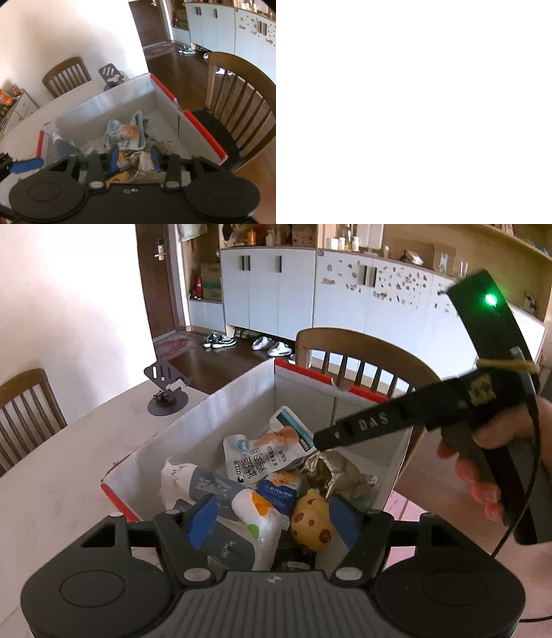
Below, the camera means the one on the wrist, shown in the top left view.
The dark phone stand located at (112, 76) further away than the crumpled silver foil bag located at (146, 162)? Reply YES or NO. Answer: YES
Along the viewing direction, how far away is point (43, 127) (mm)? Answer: 235 millimetres
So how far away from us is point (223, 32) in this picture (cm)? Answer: 109.3 centimetres
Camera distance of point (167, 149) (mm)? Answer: 232 millimetres
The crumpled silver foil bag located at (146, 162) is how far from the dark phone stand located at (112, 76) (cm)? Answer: 30.8 centimetres
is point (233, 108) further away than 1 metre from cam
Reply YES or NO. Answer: NO
